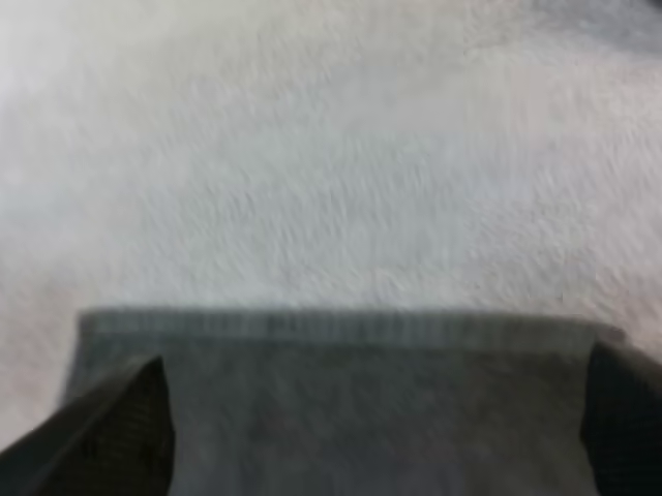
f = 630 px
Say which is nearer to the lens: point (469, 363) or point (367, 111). point (469, 363)
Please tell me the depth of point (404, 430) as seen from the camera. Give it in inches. 9.5 inches
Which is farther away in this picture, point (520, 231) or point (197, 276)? point (197, 276)
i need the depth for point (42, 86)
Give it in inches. 17.4 inches
